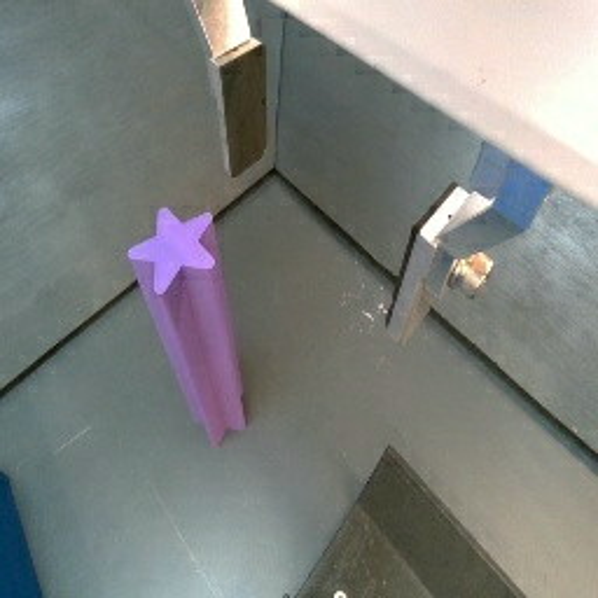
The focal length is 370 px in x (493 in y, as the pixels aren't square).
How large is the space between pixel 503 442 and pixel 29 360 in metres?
0.396

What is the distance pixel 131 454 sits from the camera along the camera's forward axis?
11.17 inches

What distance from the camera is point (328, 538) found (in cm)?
25.7

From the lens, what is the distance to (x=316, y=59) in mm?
393

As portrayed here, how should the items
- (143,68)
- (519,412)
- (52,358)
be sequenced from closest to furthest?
1. (519,412)
2. (52,358)
3. (143,68)

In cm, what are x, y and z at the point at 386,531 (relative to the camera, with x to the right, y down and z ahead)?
(6.5, 11.9, 25.1)

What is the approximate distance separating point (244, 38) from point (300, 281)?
248 millimetres

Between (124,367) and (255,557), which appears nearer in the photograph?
(255,557)

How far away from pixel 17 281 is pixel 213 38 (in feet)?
0.922

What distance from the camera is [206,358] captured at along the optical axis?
0.723ft

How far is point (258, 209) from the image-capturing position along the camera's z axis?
1.346 feet

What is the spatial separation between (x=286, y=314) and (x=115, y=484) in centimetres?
17.4

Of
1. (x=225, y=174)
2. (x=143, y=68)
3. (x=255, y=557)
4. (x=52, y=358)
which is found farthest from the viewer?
(x=225, y=174)

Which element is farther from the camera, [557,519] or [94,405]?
[94,405]

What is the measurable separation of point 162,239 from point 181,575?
17.6 cm

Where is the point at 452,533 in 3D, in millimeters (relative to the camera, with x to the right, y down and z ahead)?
(100, 109, 227)

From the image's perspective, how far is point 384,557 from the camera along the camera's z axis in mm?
246

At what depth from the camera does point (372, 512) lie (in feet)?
0.839

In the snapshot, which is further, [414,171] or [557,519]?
[414,171]

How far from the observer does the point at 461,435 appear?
0.290 m

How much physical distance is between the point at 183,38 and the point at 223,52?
0.978 ft

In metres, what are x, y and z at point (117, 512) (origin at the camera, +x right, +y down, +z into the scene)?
(-0.127, 0.115, 0.264)

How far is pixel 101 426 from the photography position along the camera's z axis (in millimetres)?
294
